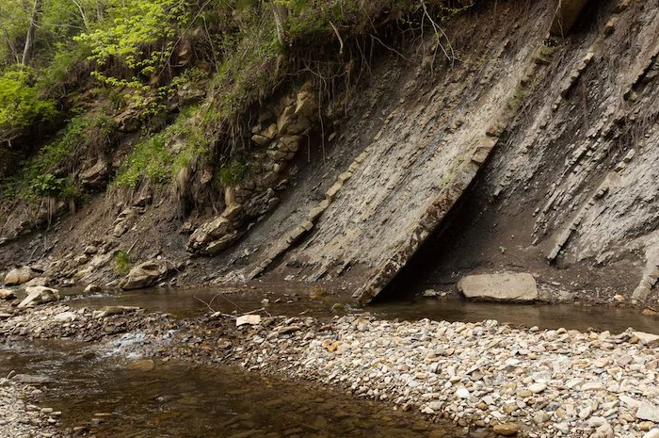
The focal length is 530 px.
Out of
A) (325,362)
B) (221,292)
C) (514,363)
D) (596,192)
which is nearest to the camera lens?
(514,363)

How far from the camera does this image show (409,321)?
835 centimetres

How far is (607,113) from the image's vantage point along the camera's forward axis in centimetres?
979

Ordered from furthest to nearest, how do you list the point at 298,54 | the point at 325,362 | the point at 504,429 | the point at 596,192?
the point at 298,54
the point at 596,192
the point at 325,362
the point at 504,429

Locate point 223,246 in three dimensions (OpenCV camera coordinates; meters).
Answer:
(-2.85, 0.67, 14.18)

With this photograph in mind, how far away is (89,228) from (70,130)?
170 inches

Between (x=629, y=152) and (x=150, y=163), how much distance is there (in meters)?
13.2

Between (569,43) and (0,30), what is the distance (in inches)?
848

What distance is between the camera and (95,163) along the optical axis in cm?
1781

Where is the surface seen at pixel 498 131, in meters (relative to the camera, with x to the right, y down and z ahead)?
(3.45, -1.84, 10.84)

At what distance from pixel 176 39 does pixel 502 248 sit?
1296 cm

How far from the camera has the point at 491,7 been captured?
40.4 feet

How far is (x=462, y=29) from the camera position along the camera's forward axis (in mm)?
12687

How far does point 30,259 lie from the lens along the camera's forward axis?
16.8 metres

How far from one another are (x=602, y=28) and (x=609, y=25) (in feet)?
0.72

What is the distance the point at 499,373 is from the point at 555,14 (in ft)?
27.5

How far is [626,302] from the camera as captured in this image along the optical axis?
7.89 m

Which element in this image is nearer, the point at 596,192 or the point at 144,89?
the point at 596,192

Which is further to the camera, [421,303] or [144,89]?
[144,89]

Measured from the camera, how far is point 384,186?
1208 cm

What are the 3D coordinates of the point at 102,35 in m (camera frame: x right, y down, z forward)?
(-6.22, -5.04, 13.90)

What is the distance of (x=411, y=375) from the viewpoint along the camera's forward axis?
20.8 feet

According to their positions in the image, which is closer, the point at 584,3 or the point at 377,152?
the point at 584,3
